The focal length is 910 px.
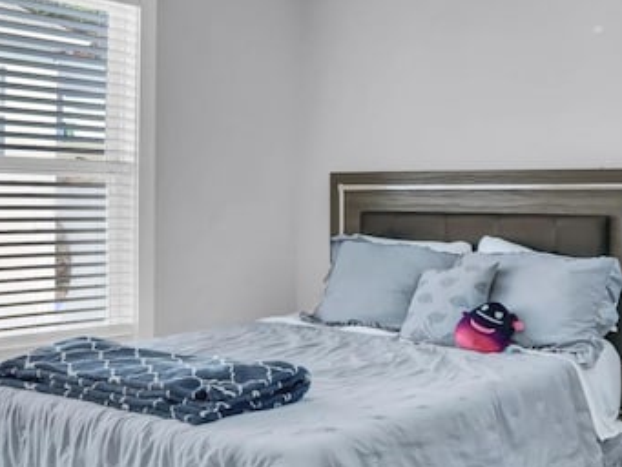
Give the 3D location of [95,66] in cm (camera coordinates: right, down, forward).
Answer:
(-93, -73, 405)

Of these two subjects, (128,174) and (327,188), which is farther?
(327,188)

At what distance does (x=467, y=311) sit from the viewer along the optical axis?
349cm

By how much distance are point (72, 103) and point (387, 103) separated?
159 cm

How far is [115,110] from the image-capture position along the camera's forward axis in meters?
4.14

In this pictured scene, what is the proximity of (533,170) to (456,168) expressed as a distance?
0.47 meters

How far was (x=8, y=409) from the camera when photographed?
271 centimetres

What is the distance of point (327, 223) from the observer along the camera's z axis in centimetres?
492

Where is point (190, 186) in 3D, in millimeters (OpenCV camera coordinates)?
(-578, -226, 4457)

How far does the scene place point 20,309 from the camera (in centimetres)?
381

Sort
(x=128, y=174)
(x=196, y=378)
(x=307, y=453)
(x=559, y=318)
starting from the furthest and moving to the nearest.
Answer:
(x=128, y=174) > (x=559, y=318) > (x=196, y=378) > (x=307, y=453)

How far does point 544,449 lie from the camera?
2902 millimetres

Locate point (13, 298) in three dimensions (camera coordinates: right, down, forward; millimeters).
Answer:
(-1192, 260, 3774)

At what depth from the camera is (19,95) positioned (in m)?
3.77

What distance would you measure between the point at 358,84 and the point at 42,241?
1.83 m

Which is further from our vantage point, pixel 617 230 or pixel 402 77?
pixel 402 77

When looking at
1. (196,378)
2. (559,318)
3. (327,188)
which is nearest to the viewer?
(196,378)

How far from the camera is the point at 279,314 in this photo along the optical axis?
4953mm

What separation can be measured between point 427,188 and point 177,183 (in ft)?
3.95

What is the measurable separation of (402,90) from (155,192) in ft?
4.40

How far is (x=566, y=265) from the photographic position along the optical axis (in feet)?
11.7

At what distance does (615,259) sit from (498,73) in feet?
3.67
